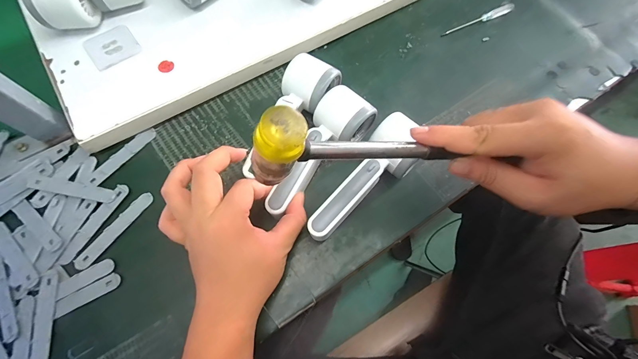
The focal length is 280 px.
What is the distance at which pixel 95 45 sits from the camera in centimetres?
35.2

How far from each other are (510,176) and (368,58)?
0.26 m

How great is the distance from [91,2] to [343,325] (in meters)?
1.02

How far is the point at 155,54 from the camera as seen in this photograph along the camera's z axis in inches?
13.83

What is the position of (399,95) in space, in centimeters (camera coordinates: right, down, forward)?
(10.8, -11.2, 37.9)

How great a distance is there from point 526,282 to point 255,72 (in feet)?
1.70

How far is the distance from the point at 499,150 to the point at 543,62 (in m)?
0.32

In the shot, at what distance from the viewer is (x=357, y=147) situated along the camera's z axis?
0.20 metres

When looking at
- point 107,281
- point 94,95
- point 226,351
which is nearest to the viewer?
point 226,351

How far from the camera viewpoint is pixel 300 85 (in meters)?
0.33

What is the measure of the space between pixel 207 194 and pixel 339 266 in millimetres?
153

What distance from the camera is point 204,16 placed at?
0.38m

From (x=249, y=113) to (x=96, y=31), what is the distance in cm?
21.8

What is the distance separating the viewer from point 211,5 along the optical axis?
0.39 m

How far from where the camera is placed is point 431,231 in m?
1.04

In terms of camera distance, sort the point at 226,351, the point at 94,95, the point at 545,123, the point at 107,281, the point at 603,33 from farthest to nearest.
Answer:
1. the point at 603,33
2. the point at 94,95
3. the point at 107,281
4. the point at 226,351
5. the point at 545,123

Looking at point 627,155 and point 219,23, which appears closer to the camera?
point 627,155

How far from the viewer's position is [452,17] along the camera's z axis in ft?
1.44

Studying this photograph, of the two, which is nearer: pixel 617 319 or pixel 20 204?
pixel 20 204

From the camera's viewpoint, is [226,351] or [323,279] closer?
[226,351]

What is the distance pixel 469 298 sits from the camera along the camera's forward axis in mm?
479

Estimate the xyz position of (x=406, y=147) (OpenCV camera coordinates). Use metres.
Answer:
(0.066, -0.024, 0.212)

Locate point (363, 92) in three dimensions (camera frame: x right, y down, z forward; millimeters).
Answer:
(59, -116, 376)
